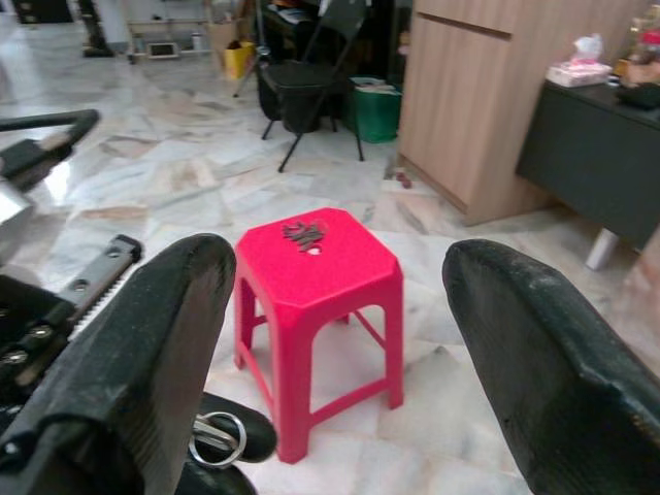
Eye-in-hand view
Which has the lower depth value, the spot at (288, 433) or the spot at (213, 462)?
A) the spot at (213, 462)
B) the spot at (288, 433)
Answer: A
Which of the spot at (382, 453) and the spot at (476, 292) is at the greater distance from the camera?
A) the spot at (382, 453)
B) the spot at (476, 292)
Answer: A
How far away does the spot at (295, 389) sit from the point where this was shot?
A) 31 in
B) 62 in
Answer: A
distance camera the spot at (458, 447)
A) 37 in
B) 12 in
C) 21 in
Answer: A
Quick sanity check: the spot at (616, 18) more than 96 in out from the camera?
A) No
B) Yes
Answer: A
